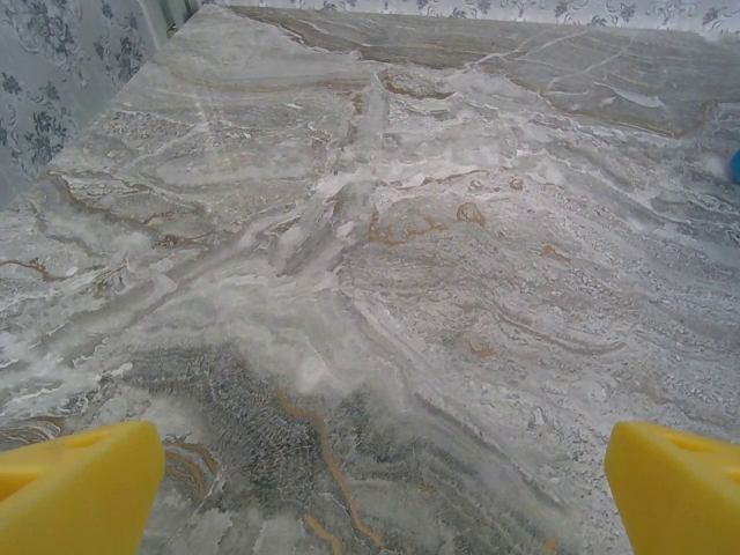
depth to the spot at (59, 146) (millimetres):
325
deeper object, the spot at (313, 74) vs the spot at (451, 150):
spot at (313, 74)
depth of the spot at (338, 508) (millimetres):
142
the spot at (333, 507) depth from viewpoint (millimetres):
142
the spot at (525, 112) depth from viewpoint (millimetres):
273
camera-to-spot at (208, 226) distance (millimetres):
220
